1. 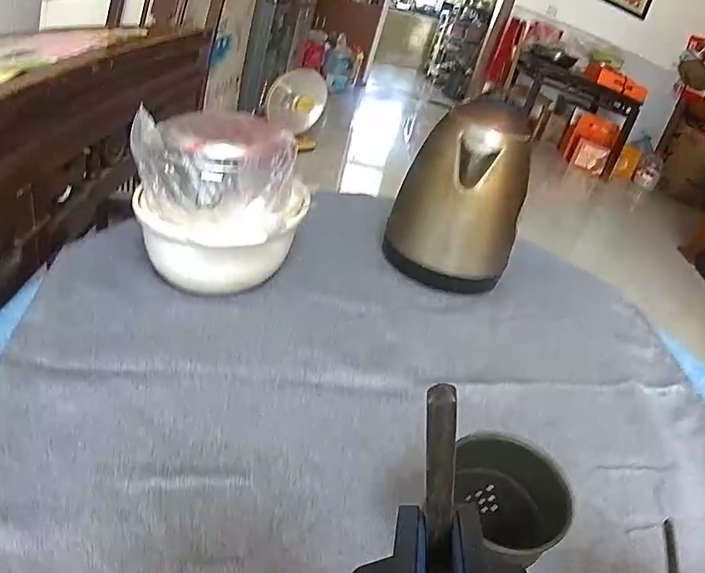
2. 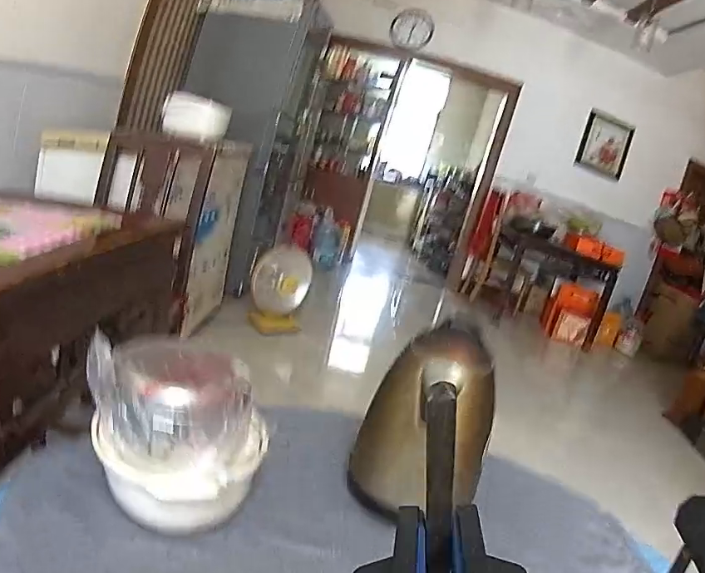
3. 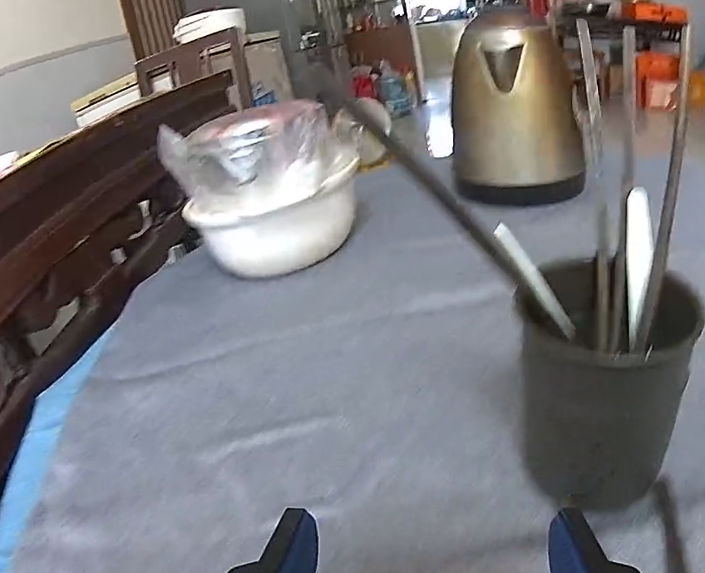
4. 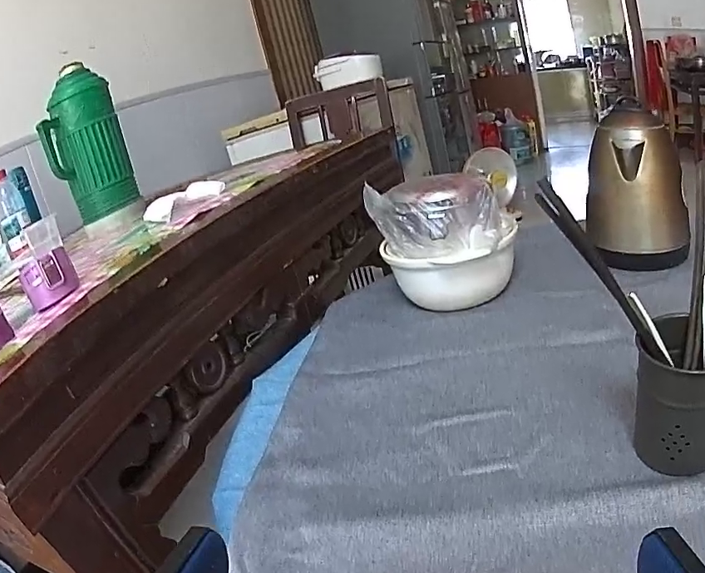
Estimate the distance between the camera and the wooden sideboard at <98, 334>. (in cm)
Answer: 42.1 centimetres.
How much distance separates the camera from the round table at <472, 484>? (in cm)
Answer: 36.7 centimetres.
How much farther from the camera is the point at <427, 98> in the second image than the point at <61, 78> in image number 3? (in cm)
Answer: 291.4 centimetres.
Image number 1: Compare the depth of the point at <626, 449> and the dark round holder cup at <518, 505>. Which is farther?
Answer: The point at <626, 449>.
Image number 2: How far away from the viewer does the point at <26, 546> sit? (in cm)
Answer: 36.0 centimetres.
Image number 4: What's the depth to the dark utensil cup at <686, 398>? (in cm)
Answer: 27.8 centimetres.
